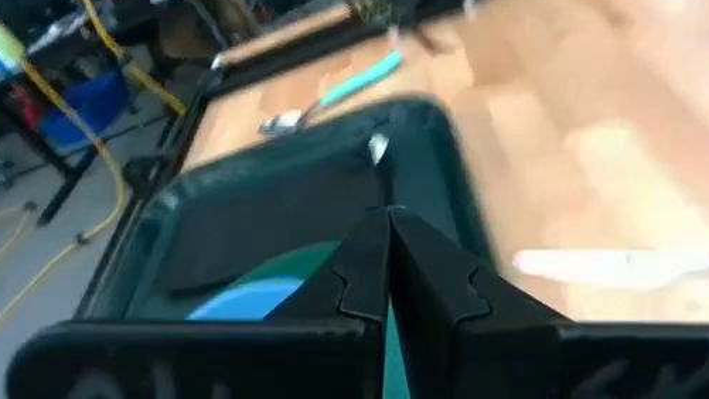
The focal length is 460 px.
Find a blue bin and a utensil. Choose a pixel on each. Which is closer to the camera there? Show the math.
Blue bin: at (98, 96), depth ~ 308.6 cm
Utensil: at (643, 270), depth ~ 27.3 cm
Compare the depths: 27.3 < 308.6
Closer: utensil
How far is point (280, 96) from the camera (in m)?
0.626
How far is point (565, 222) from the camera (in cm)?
31.8
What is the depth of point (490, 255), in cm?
32.1
